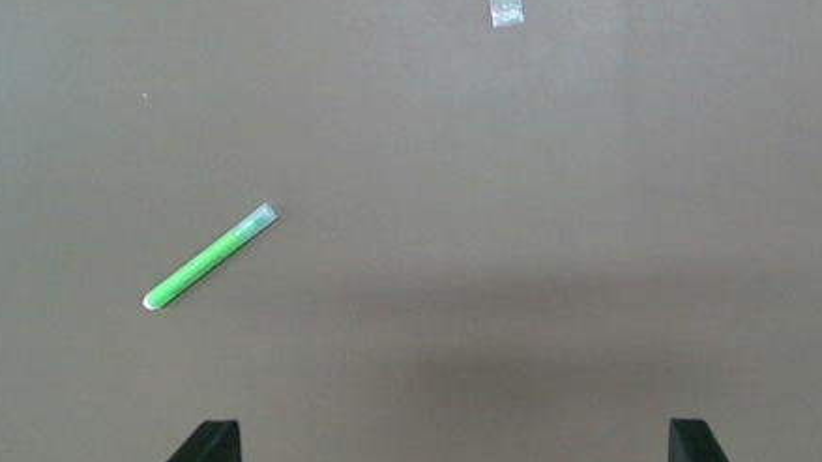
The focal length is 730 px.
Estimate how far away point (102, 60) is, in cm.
57.2
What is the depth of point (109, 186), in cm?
58.1
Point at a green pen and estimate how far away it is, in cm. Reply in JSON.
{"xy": [206, 260], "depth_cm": 57.5}
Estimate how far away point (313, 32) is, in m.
0.56
